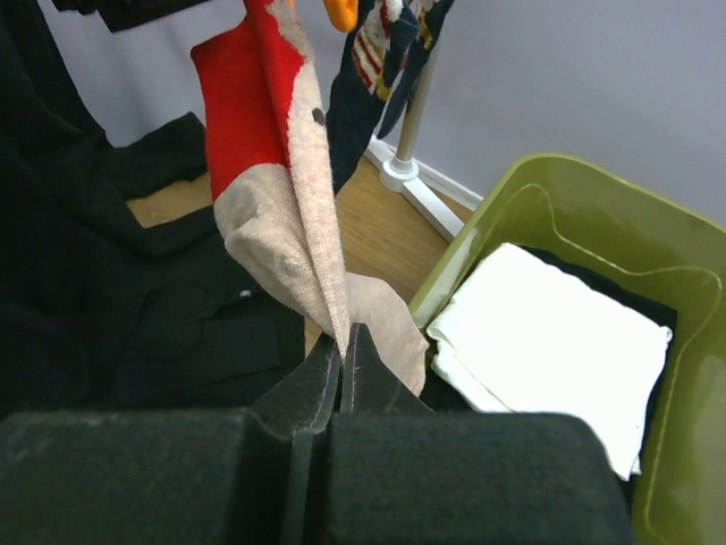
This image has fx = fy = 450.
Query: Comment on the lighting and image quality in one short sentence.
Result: The scene is lit well enough to see clearly, though the white cloth looks very bright and the dark areas show little detail.
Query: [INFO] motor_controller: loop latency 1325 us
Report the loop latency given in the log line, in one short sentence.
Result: The loop latency is 1325 us.
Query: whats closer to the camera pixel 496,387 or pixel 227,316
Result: Pixel 496,387
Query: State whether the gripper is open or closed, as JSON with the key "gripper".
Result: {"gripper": "closed"}
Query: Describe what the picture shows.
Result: A dark gripper holds a red and beige piece of fabric beside a green bin with folded white cloth in it, with dark fabric on the left and a wooden-looking floor below.
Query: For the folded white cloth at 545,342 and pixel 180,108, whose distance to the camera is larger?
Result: Pixel 180,108
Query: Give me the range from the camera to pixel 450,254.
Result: 402 millimetres
